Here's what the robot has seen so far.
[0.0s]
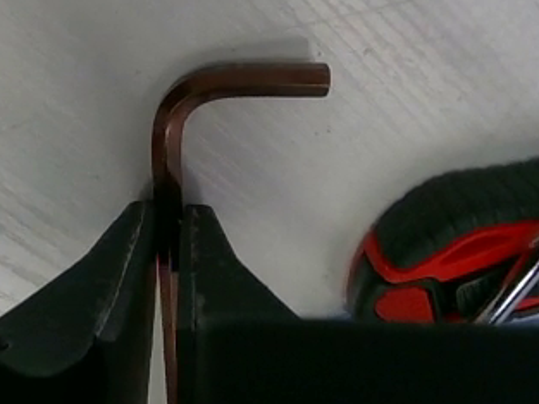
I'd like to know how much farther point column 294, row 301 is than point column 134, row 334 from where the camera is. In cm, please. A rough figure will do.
6 cm

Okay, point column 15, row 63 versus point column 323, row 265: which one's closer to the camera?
Point column 15, row 63

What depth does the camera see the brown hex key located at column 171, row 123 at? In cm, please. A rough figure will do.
13 cm

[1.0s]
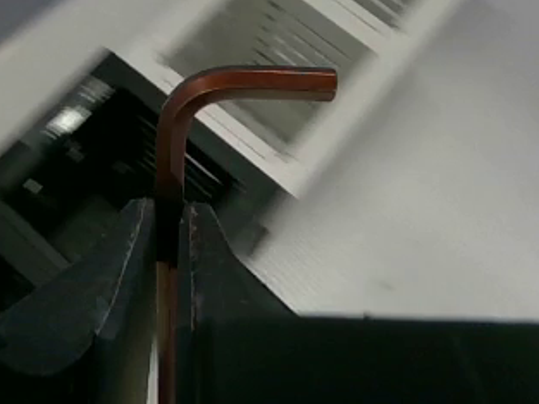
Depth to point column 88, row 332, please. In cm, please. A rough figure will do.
8 cm

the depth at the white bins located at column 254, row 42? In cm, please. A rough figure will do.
39 cm

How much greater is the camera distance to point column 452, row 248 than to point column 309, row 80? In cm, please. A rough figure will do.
32 cm

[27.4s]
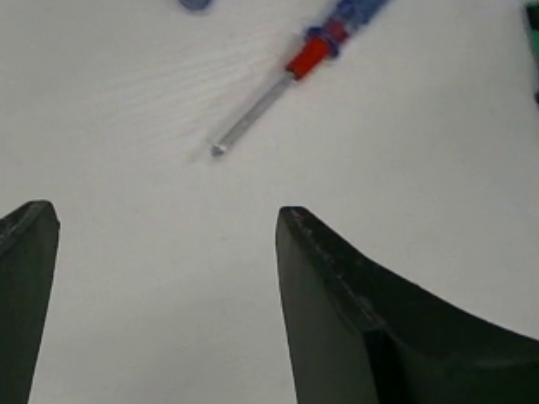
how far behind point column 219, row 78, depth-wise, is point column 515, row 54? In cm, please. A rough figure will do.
9 cm

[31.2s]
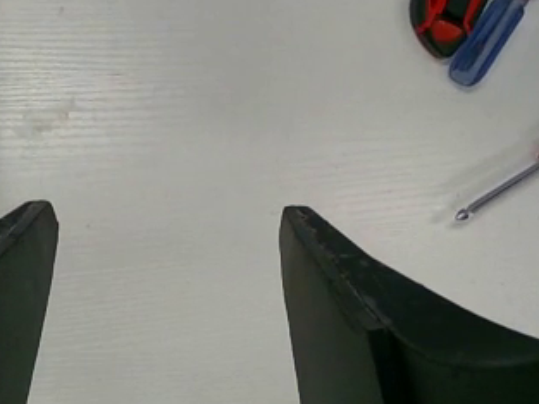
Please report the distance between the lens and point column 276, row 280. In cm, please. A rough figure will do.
38 cm

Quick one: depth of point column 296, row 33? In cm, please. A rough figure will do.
39 cm

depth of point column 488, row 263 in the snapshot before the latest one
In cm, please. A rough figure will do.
44 cm

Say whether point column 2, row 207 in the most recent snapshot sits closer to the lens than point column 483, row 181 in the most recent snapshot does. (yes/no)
Yes

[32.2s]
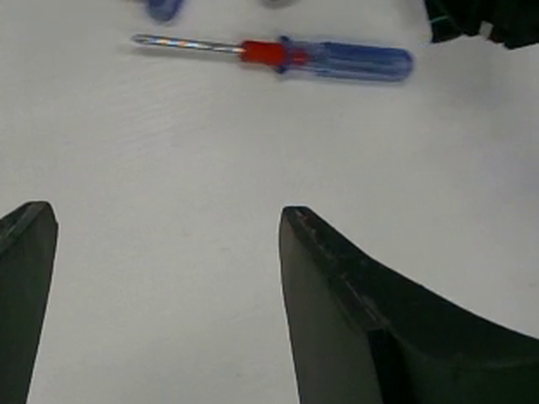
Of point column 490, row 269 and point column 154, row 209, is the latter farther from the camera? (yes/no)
No

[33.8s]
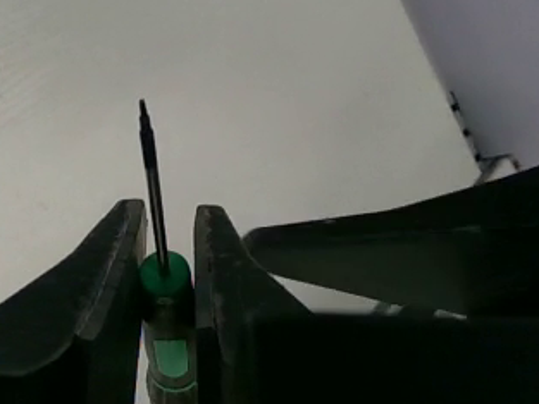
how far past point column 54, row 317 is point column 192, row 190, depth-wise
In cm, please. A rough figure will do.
36 cm

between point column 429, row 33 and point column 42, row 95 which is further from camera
Point column 429, row 33

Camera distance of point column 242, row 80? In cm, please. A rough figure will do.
48 cm

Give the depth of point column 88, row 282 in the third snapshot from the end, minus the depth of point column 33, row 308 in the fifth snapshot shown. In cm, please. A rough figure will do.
22 cm

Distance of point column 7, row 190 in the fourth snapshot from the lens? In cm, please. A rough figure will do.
35 cm

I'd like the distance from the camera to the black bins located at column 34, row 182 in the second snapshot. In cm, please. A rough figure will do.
29 cm

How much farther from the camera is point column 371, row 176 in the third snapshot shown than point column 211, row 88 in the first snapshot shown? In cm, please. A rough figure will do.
28 cm

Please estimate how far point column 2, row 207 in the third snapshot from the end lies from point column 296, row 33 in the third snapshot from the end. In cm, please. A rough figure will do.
19 cm

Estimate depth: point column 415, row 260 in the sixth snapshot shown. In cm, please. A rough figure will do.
18 cm

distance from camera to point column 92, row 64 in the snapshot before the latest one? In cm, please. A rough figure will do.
36 cm

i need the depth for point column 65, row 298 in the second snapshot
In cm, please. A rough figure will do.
9 cm

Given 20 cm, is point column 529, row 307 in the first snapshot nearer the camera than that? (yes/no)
Yes

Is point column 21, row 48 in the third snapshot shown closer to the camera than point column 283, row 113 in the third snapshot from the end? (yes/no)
Yes

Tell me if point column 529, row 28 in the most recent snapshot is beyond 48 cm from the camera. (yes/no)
Yes

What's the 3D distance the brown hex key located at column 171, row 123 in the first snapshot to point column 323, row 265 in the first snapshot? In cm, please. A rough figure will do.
6 cm

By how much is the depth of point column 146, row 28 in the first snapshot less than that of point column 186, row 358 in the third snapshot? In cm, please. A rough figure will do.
24 cm

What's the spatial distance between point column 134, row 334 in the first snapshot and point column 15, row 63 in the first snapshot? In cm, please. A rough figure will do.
5 cm

